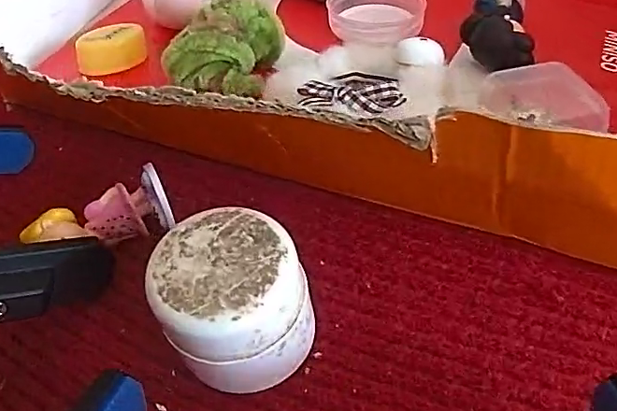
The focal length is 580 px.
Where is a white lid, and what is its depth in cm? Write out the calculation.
Location: (226, 284)
Edges: (159, 321), (293, 244)
Size in pixels = sqrt((293 - 159)^2 + (321 - 244)^2) = 155 px
Real size ≈ 3.3 cm
Distance = focal length * real size / size in pixels = 580 * 3.3 / 155 = 12.3 cm
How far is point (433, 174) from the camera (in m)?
0.132
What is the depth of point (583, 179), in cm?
11.5
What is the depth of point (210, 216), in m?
0.128
